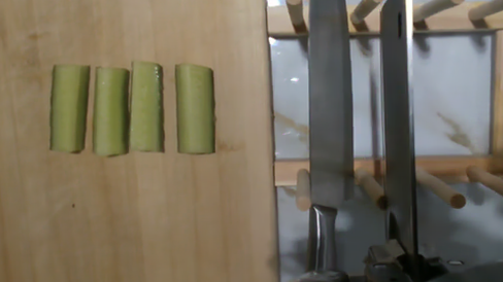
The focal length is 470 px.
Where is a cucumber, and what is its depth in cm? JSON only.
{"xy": [70, 81], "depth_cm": 31.9}
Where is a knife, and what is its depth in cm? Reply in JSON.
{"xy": [331, 99], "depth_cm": 32.3}
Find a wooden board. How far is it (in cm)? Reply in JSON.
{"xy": [130, 238], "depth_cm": 34.5}
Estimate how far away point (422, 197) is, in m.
0.37
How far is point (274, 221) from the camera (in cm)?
35.1
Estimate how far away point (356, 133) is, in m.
0.36
